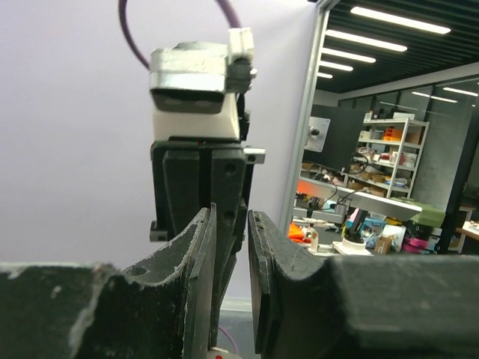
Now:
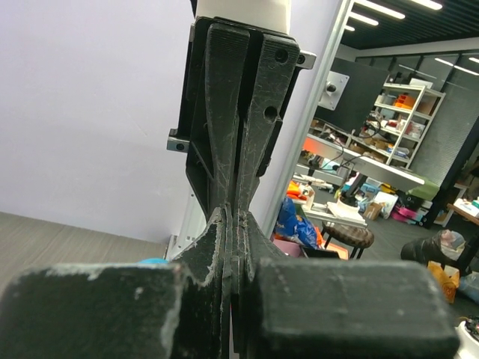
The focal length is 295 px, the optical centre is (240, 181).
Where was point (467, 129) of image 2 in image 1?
[458, 152]
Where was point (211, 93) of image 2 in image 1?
moved
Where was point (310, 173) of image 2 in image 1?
[308, 215]
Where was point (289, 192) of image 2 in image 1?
[292, 237]
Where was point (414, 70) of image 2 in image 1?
[395, 105]
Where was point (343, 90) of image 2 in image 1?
[327, 132]
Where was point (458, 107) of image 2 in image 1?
[444, 133]
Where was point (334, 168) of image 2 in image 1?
[331, 207]
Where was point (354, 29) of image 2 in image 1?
[331, 76]
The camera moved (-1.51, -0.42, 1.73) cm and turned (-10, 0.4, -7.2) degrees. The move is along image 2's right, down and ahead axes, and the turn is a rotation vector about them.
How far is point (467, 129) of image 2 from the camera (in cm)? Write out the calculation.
Same point in image 1: (458, 152)
Lens distortion: small
Corrected for the turn = (458, 152) rotated by (10, -0.4, 7.2) degrees = (465, 127)
Shift in x = 465 - 467 = -2 px, too small to triangulate
Depth ≈ 399.9 cm
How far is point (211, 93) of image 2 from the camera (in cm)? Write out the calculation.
Same point in image 1: it moved, so can't triangulate
Depth ≈ 15.9 cm
